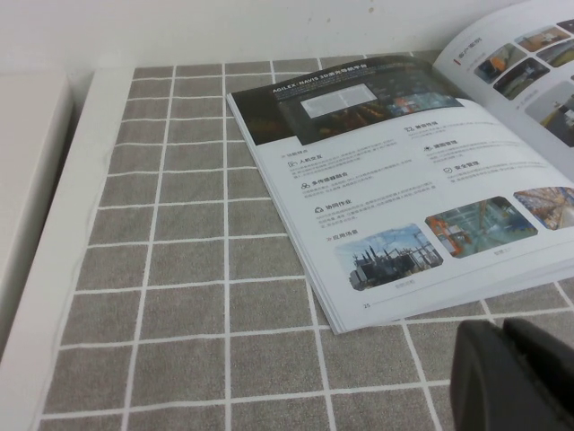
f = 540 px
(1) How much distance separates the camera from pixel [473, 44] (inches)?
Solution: 21.5 in or so.
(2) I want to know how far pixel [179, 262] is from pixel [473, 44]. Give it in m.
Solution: Around 0.383 m.
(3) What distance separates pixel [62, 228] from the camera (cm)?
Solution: Its depth is about 37.1 cm.
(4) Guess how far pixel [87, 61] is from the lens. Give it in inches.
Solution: 21.8 in or so.
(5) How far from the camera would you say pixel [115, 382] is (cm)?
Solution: Around 28.1 cm.
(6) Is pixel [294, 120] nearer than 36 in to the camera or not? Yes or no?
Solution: yes
